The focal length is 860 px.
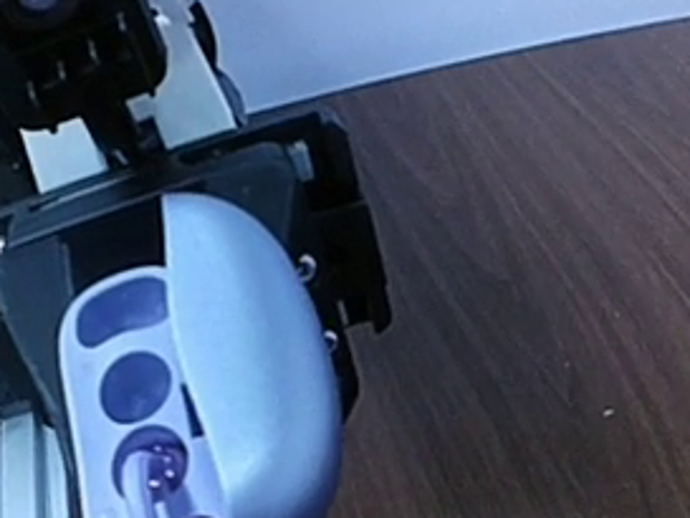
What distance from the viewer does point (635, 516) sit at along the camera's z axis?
1.269ft

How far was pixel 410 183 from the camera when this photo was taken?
1.950 ft

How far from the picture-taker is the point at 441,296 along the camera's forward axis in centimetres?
51.2

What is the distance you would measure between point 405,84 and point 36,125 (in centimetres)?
54.5

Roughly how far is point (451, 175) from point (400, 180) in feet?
0.116

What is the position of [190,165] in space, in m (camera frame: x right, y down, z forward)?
(-0.036, -0.022, 0.197)

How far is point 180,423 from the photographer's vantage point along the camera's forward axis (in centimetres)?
13.0

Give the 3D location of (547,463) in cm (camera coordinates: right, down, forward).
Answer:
(10.3, 10.2, 41.7)

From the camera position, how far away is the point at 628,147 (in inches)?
23.49

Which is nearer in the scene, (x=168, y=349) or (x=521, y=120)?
(x=168, y=349)

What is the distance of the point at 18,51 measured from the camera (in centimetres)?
15.6

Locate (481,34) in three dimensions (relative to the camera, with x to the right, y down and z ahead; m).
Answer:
(0.125, -0.207, 0.764)

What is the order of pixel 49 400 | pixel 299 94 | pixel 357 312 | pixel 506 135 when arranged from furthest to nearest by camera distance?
pixel 299 94 > pixel 506 135 > pixel 357 312 > pixel 49 400

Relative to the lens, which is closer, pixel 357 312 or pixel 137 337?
pixel 137 337

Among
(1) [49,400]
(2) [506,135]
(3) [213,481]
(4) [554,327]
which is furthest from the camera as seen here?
(2) [506,135]

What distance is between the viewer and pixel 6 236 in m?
0.202

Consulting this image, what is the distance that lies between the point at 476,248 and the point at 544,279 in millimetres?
50

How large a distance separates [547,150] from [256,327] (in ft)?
1.707

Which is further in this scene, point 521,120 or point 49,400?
point 521,120

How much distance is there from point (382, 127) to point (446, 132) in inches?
1.92

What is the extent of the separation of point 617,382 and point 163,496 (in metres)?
0.368

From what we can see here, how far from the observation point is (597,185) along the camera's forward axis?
1.872 ft

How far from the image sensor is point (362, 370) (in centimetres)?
47.7
